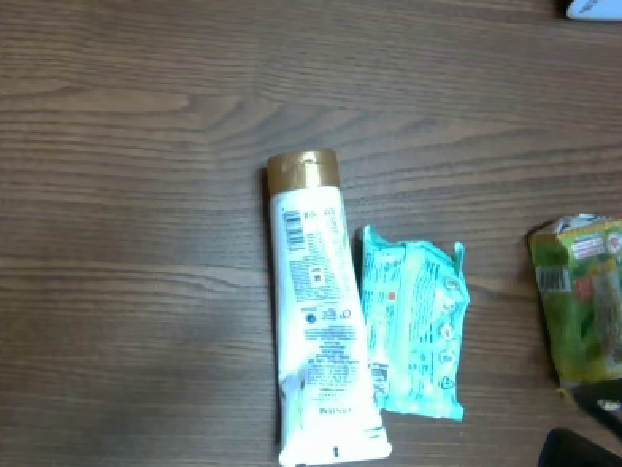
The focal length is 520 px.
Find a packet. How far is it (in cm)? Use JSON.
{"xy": [592, 297], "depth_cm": 35.5}
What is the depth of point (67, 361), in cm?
35.2
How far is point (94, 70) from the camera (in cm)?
36.0
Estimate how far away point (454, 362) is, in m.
0.356
